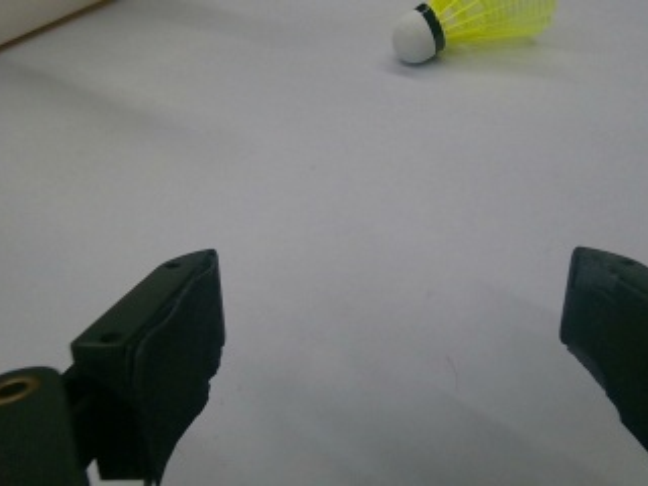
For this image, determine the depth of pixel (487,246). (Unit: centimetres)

15.6 centimetres.

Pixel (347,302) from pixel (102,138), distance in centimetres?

16.7 centimetres.

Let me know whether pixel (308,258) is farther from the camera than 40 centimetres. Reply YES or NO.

NO.

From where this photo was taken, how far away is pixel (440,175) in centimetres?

18.5 centimetres.

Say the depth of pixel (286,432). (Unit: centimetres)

12.3 centimetres.

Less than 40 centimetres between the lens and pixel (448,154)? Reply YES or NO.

YES.

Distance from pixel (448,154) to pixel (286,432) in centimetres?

13.3 centimetres.

